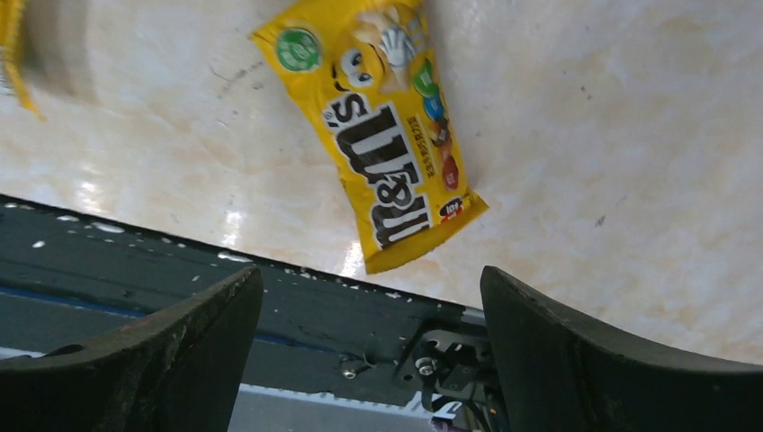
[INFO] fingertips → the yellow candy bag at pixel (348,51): 8.1 centimetres.
